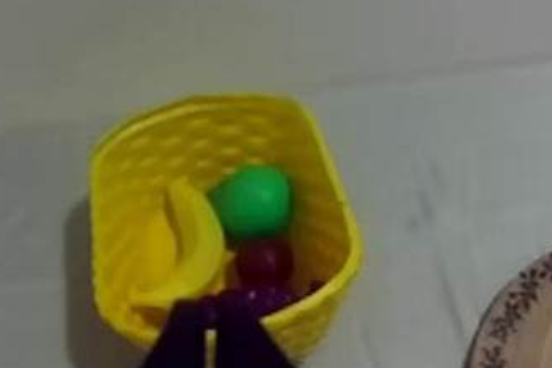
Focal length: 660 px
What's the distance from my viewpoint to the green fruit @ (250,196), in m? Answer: ~0.550 meters
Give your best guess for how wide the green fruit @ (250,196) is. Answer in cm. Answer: ~6.7 centimeters
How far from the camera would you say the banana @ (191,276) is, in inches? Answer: ~20.9 inches
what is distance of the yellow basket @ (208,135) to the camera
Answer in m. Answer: ~0.586 meters
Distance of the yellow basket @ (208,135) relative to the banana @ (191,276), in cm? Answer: ~12.9 centimeters
